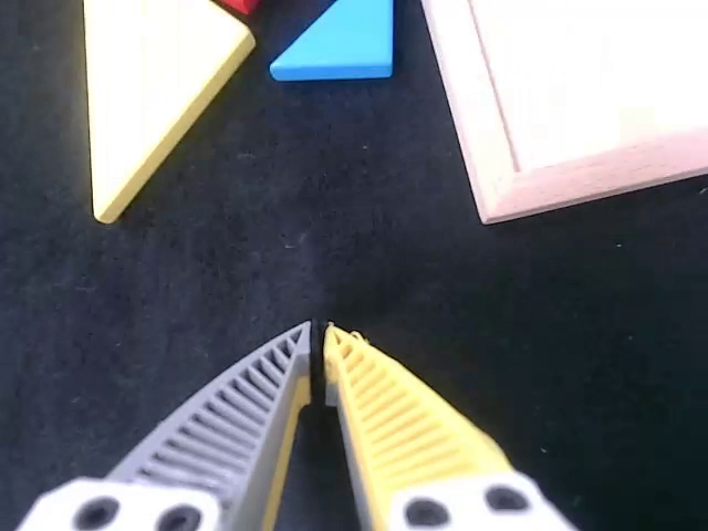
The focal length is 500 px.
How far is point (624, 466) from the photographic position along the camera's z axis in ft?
0.411

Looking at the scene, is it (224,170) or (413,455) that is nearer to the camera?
(413,455)

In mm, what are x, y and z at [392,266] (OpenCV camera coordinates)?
(13, 2, 136)

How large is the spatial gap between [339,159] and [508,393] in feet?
0.252

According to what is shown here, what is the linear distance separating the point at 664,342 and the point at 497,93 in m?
0.077

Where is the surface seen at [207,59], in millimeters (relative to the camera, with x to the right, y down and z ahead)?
(-38, -56, 142)

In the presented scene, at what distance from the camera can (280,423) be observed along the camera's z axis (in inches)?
3.87

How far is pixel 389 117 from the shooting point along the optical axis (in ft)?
0.462

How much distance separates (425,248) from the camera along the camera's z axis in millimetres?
136

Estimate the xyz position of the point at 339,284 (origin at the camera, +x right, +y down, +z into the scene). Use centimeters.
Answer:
(-0.1, 0.7, 13.8)

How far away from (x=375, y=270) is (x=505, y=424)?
0.169ft

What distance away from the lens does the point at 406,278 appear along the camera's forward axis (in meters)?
0.136

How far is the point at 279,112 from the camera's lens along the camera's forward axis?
0.144m

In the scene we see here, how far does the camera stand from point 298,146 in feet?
0.469

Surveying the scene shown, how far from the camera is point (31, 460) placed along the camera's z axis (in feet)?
0.466

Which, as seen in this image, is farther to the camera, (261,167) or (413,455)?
(261,167)

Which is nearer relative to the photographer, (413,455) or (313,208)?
(413,455)

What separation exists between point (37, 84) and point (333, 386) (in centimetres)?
12.9

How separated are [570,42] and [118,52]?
0.414 ft

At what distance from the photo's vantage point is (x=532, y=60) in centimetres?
13.6

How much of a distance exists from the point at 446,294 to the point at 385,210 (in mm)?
28
